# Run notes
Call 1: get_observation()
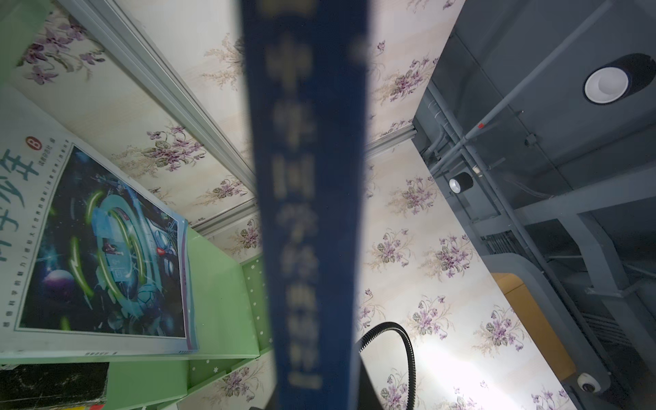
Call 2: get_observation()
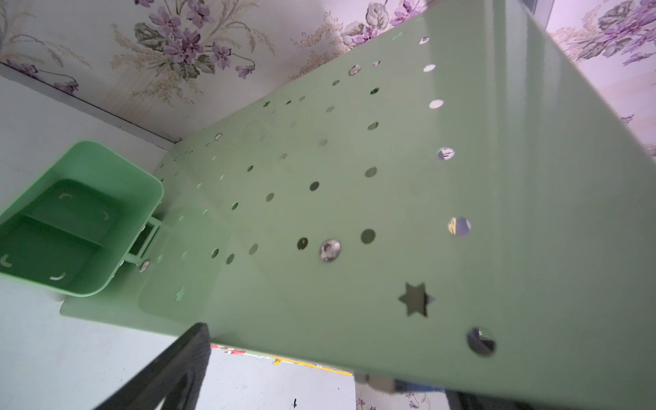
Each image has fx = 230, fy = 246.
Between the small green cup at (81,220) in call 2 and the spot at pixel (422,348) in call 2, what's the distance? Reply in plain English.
That's roughly 298mm.
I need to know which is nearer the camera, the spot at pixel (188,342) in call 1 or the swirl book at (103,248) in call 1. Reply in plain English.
The swirl book at (103,248) in call 1 is in front.
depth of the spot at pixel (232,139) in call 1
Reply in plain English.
Depth: 494mm.
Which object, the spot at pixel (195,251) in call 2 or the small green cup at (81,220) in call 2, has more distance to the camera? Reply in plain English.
The small green cup at (81,220) in call 2 is deeper.
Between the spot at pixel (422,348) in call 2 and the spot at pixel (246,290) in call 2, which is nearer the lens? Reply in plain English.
The spot at pixel (422,348) in call 2, I think.
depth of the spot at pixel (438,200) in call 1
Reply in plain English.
The spot at pixel (438,200) in call 1 sits about 787mm away.
